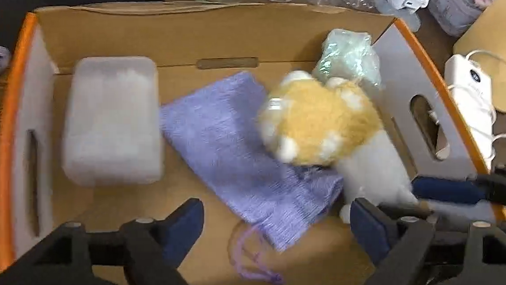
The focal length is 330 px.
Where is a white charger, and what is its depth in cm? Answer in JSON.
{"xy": [470, 101], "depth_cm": 33.3}
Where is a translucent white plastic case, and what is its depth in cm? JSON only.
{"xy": [111, 118], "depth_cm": 18.8}
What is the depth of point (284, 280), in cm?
20.5
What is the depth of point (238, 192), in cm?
21.8
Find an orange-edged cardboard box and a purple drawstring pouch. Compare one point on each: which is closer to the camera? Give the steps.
Orange-edged cardboard box: pixel (20, 101), depth ≈ 14.6 cm
Purple drawstring pouch: pixel (244, 154), depth ≈ 23.3 cm
Compare the depths: 14.6 < 23.3
Closer to the camera: orange-edged cardboard box
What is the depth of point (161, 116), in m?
0.234
